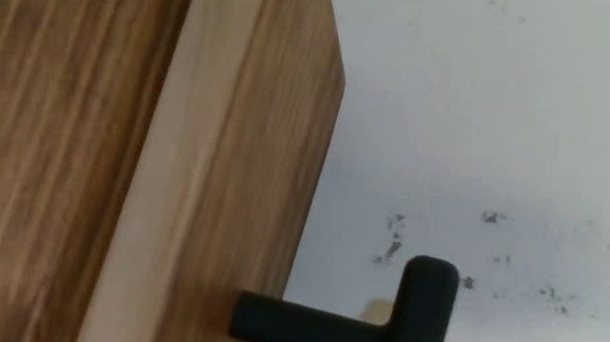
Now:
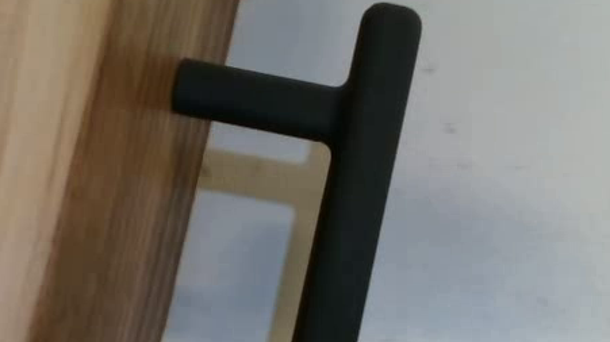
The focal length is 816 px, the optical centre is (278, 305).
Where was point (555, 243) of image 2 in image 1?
out of view
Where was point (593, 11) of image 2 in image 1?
out of view
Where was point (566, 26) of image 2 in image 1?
out of view
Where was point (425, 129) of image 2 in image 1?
out of view
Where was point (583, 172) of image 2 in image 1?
out of view
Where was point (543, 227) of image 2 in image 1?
out of view
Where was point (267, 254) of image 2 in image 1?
out of view
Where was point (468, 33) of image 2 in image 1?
out of view
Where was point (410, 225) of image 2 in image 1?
out of view
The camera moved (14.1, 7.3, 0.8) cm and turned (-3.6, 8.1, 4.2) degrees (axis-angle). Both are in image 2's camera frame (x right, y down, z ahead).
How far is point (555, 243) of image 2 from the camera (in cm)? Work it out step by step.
Same point in image 1: out of view, so can't triangulate
Estimated depth ≈ 25.7 cm
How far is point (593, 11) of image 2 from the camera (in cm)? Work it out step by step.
Same point in image 1: out of view, so can't triangulate
Estimated depth ≈ 26.9 cm
